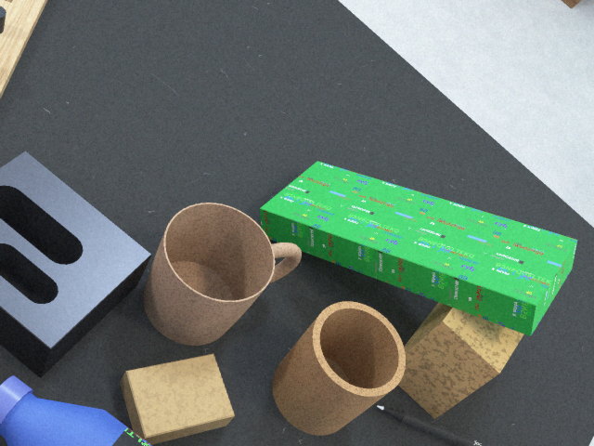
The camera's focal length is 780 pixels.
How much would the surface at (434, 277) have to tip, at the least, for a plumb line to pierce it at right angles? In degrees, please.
90
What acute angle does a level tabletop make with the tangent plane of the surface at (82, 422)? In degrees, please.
30
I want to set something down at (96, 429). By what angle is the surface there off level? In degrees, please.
18
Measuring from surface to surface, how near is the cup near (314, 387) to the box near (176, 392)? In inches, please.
1.5
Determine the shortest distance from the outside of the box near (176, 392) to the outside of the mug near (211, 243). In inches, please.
0.5
